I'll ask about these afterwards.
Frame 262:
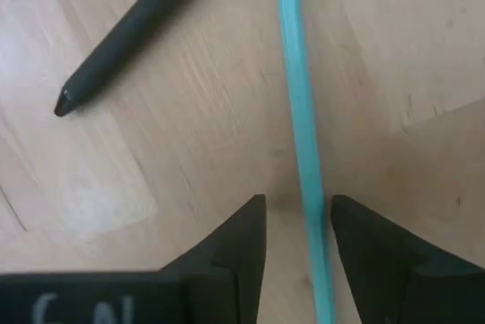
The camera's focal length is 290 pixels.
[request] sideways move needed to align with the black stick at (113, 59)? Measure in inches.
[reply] Something like 2.5 inches left.
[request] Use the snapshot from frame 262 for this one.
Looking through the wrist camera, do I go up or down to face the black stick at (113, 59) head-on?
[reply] Up, in the image.
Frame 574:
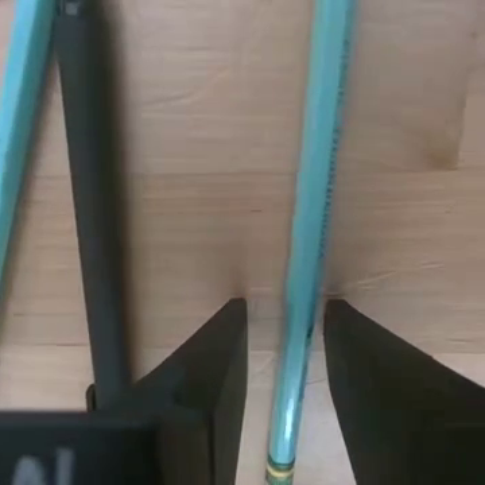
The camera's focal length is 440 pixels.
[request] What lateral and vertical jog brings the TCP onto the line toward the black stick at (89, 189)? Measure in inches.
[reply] Move 1.7 inches left and 1.3 inches up.
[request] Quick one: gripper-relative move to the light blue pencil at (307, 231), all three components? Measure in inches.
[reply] 0.1 inches right, 1.0 inches up and 0.3 inches back to reach the light blue pencil at (307, 231).
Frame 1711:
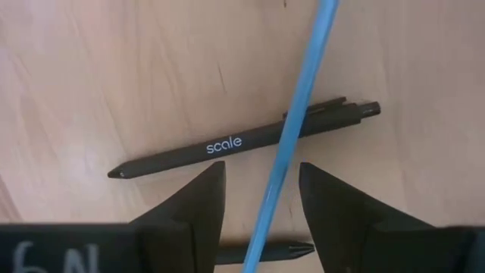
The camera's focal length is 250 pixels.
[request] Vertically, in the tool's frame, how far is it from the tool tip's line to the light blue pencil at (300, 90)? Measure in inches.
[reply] 1.4 inches up in the tool frame.
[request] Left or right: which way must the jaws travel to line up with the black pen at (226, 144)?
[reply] Left!
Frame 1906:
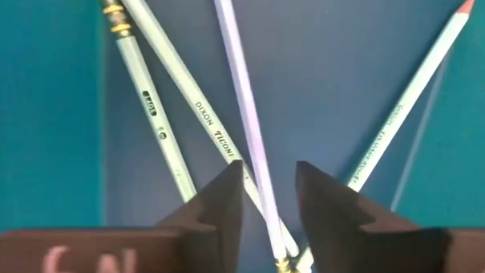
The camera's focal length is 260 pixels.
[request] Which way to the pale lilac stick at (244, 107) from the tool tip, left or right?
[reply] My answer: left.
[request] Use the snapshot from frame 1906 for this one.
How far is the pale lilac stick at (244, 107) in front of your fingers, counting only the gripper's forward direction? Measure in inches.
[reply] 0.7 inches more.
